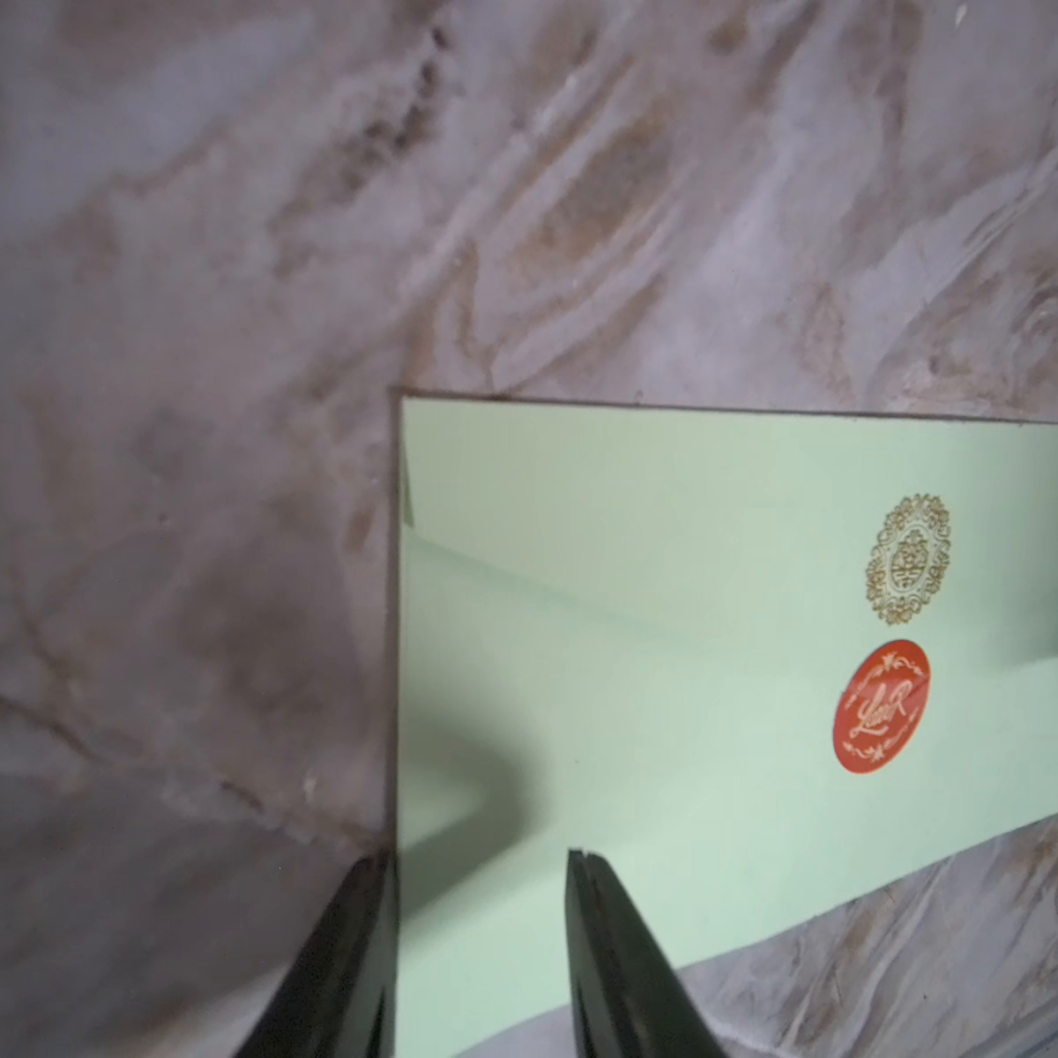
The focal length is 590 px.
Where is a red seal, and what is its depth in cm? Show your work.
Position in the image: (884, 699)
Endpoints: (849, 771), (913, 643)
Span in pixels = √((913 − 849)² + (771 − 643)²) = 143 px
Real span ≈ 3.1 cm
Depth = focal length × real span ÷ span in pixels = 590 × 3.1 ÷ 143 = 12.8 cm
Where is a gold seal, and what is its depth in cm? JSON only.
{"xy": [913, 541], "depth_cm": 12.6}
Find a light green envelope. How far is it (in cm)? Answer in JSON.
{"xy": [644, 626], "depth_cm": 10.3}
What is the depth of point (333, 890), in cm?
9.2
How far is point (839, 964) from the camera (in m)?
0.157
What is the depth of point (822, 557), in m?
0.116
